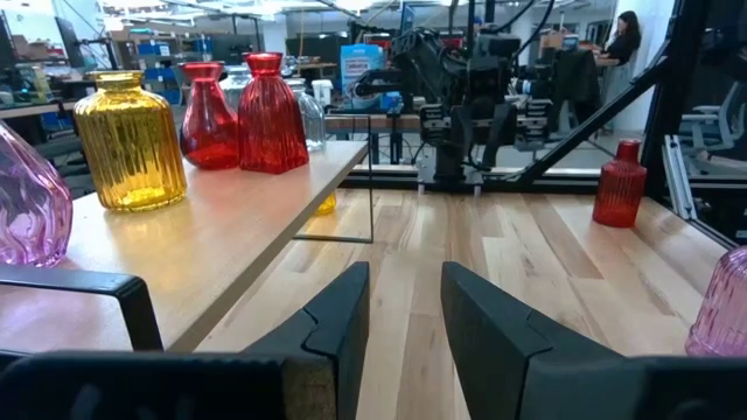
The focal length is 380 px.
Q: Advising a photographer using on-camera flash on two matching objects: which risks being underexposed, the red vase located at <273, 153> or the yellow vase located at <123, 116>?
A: the red vase
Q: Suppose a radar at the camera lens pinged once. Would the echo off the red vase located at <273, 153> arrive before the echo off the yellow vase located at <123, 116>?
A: no
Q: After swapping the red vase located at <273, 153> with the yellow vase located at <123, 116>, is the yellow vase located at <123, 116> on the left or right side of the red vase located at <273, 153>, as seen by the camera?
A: right
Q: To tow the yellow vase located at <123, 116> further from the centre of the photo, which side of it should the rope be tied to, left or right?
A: left
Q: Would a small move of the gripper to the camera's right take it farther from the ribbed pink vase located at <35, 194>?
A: yes
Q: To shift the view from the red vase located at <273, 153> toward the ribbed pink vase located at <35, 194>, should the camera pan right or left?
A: left
